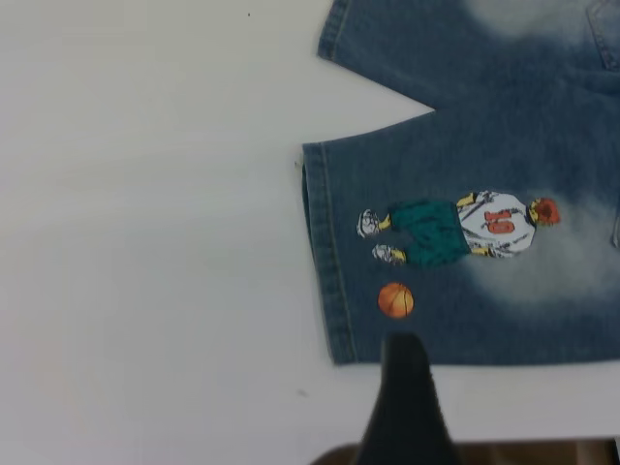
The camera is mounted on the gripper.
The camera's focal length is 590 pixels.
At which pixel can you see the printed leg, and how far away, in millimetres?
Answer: (441, 236), 454 mm
